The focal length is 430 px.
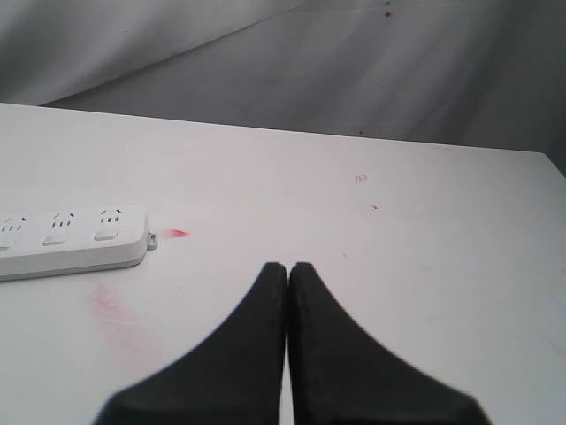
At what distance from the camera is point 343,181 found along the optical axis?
1.884ft

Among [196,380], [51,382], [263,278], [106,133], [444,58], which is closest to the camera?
[196,380]

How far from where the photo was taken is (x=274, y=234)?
1.538 ft

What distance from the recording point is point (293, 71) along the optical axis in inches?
36.54

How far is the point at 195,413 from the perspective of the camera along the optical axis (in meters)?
0.050

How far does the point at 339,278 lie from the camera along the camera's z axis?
417 mm

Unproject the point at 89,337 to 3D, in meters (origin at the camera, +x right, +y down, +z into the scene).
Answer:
(-0.149, 0.111, 0.340)

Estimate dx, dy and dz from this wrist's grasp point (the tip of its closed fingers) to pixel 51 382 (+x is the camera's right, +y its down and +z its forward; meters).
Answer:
(-0.163, 0.098, 0.187)

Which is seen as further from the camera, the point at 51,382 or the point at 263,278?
the point at 51,382

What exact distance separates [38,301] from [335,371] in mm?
374

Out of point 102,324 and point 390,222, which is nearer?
point 102,324

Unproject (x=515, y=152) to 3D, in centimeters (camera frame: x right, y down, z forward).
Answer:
(36.1, -6.4, 68.2)

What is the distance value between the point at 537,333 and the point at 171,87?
0.827m

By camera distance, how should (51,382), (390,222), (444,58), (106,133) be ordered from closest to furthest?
1. (51,382)
2. (390,222)
3. (106,133)
4. (444,58)

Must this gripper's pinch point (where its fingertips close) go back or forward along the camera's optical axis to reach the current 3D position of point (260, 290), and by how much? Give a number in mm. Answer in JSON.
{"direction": "back", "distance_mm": 23}

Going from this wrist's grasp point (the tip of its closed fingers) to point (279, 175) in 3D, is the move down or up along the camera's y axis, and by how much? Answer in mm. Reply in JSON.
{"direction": "up", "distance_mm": 58}

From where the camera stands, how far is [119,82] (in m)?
0.965

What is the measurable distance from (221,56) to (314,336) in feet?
2.984

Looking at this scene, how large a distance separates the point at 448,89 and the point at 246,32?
1.424ft

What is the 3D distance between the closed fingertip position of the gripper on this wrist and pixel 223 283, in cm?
29.0

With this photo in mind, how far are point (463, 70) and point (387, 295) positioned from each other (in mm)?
649

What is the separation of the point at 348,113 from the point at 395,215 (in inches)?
19.50

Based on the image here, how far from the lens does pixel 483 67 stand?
2.870ft

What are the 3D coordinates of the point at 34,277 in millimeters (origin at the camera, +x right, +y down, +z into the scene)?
(-218, 74, 387)

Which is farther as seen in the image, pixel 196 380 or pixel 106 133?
pixel 106 133

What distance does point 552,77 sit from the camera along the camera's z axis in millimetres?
854

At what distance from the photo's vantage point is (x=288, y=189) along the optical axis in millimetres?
548
